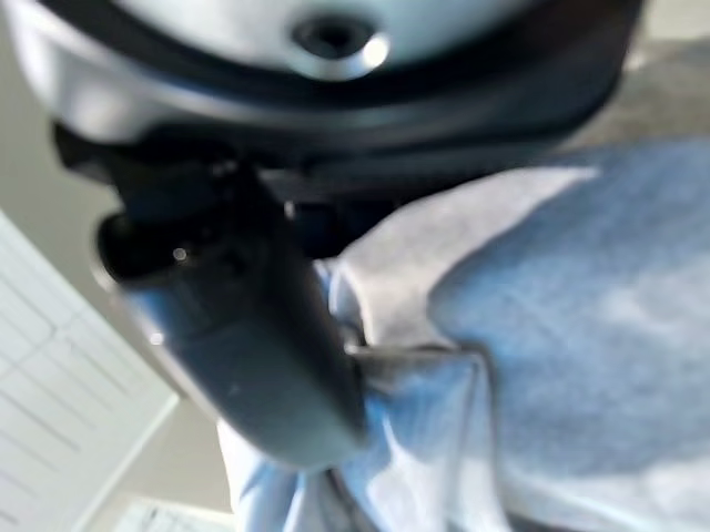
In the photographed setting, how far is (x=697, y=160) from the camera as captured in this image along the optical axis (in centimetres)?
6.4

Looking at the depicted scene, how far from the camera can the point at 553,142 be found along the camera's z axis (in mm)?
60

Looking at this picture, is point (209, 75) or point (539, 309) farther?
point (539, 309)

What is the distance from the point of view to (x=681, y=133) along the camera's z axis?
0.09 meters

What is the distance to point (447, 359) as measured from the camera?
8.6 centimetres

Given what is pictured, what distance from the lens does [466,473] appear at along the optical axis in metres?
0.09

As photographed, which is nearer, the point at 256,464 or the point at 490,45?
the point at 490,45

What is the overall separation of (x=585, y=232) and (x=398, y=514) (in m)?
0.09

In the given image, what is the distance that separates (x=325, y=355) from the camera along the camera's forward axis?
0.234ft

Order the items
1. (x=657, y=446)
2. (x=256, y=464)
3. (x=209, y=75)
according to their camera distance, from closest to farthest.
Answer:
(x=209, y=75) < (x=657, y=446) < (x=256, y=464)

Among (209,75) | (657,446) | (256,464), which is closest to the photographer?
(209,75)

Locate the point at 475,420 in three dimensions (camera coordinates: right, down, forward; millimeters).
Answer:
(31, 36, 85)

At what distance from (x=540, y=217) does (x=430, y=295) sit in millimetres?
31

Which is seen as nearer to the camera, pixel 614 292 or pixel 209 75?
pixel 209 75

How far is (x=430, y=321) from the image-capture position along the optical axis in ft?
0.29

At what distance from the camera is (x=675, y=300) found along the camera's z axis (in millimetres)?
70

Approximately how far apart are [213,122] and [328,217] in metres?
0.05

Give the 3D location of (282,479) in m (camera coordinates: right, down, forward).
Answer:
(-0.023, 0.065, 0.109)

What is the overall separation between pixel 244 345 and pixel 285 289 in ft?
0.04

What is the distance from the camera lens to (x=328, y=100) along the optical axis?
4.8 centimetres

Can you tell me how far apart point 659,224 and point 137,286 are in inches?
3.92

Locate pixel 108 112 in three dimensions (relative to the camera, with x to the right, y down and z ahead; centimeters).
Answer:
(-3.6, -2.4, 4.9)
